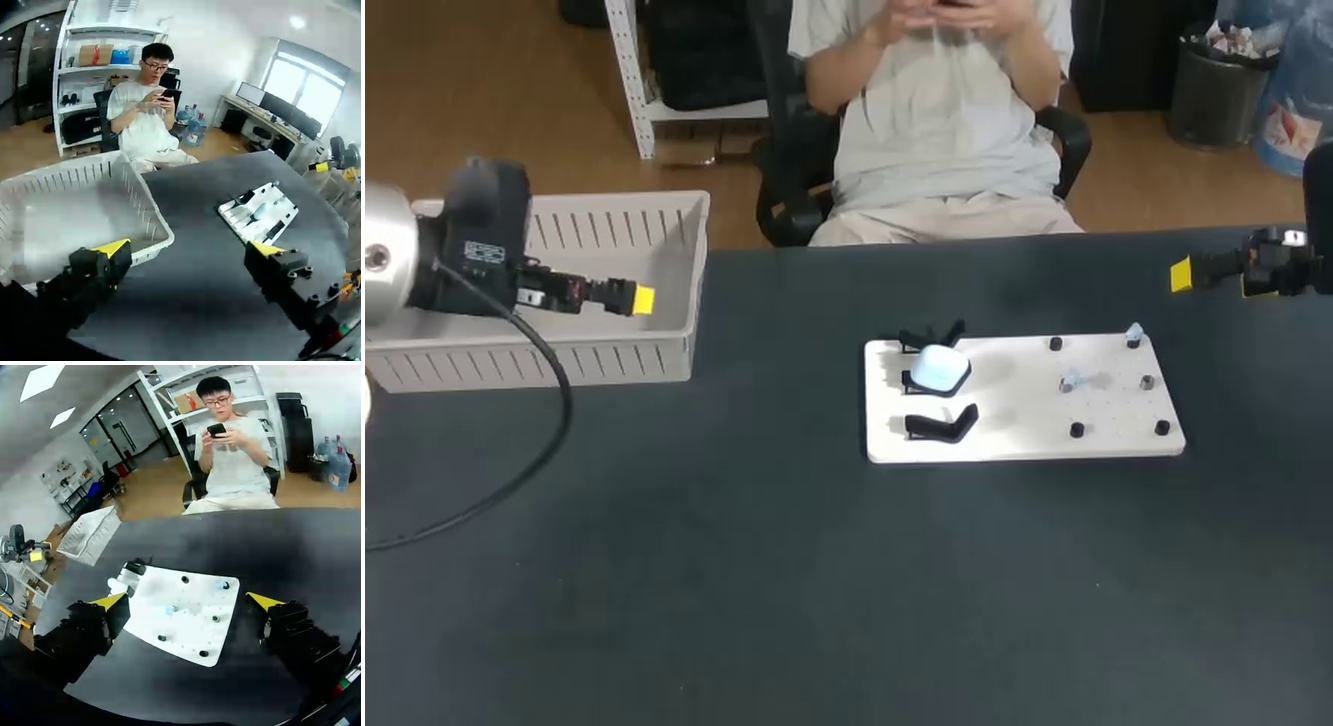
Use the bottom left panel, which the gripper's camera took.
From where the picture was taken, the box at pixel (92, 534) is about 49 centimetres away.
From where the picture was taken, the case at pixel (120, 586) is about 32 centimetres away.
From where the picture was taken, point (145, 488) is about 282 centimetres away.
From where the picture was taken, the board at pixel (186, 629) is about 24 centimetres away.
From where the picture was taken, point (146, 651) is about 25 centimetres away.
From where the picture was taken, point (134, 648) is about 26 centimetres away.
